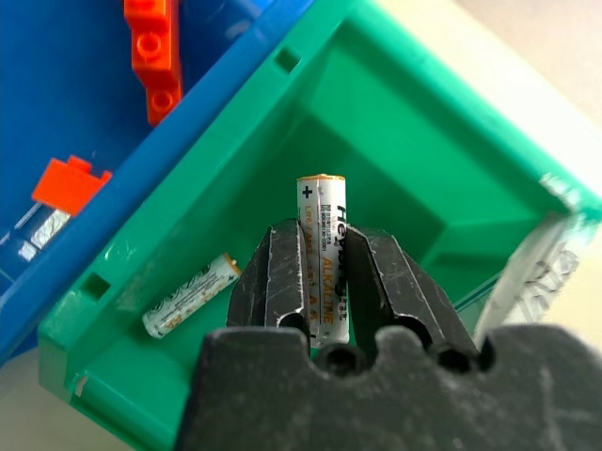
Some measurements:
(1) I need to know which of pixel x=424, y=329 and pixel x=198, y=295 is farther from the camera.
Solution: pixel x=198, y=295
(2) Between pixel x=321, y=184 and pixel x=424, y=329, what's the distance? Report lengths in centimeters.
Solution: 5.4 cm
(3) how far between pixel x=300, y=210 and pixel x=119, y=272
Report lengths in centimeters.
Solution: 5.4 cm
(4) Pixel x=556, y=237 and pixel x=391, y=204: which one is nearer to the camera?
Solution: pixel x=556, y=237
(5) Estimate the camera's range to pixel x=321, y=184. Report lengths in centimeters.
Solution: 10.6 cm
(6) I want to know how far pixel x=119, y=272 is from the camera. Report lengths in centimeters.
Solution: 10.5 cm
